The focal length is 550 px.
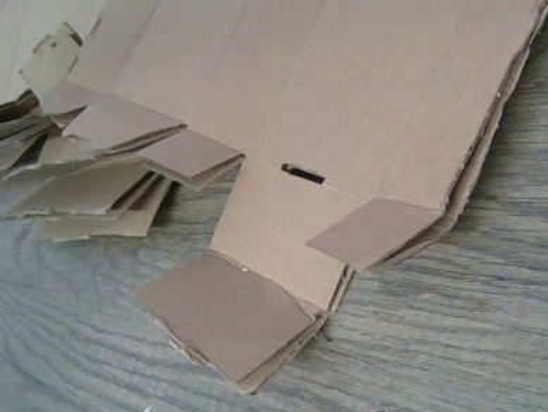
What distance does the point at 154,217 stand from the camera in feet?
1.221

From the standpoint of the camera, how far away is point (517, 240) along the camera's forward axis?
194 millimetres

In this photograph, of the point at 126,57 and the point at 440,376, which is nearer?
the point at 440,376

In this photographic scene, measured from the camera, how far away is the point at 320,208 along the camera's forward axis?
0.257 meters

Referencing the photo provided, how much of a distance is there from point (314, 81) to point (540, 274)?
0.154 m

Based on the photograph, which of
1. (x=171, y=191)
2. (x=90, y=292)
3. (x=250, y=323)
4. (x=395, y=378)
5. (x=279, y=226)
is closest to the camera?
(x=395, y=378)

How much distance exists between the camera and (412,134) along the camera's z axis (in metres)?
0.235

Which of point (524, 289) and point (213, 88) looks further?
point (213, 88)

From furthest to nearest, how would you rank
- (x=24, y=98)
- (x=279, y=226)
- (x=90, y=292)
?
(x=24, y=98), (x=90, y=292), (x=279, y=226)

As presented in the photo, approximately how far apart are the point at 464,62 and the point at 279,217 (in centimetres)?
11.1

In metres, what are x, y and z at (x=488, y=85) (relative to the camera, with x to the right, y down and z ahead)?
(0.081, -0.046, 0.204)

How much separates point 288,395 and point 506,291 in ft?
0.356

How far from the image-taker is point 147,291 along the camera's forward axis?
272 millimetres

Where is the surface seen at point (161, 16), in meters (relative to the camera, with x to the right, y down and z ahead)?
(-0.074, -0.126, 0.385)

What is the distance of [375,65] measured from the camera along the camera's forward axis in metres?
0.266

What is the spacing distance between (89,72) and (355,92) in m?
0.221

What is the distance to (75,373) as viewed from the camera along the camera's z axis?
1.232 ft

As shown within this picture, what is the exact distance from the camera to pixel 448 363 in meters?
0.196

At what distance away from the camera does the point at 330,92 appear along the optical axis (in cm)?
27.9

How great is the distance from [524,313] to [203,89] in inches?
8.85

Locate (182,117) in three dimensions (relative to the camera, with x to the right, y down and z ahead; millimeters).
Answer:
(-53, -52, 336)

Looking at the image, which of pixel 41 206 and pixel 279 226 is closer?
pixel 279 226

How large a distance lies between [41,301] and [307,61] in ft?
0.966
